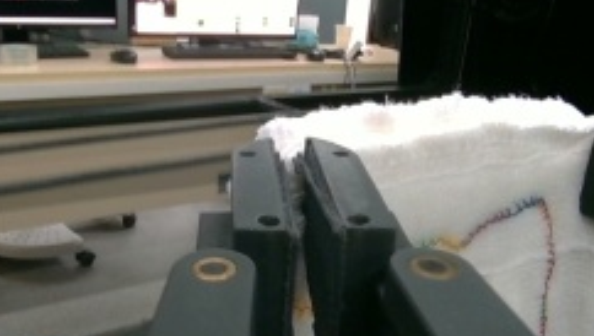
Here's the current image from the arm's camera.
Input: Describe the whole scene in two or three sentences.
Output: Two dark gripper fingers point forward in the foreground, next to a white cloth with a fuzzy edge and coloured stitching. Behind them is a desk with computer screens, a keyboard and a mouse. Part of a wheeled chair base can be seen on the floor at the left.
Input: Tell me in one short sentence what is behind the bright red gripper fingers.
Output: The gripper fingers are dark grey, not red, and a white fluffy-edged cloth is behind them.
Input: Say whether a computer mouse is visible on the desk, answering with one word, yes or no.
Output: Yes
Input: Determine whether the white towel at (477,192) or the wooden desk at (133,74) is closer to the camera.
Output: the white towel
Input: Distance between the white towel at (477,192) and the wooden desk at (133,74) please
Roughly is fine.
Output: 1.3 meters
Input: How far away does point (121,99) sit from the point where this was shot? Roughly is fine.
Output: 1.3 meters
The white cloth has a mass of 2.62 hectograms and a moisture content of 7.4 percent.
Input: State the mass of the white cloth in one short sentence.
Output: The white cloth has a mass of 2.62 hectograms.
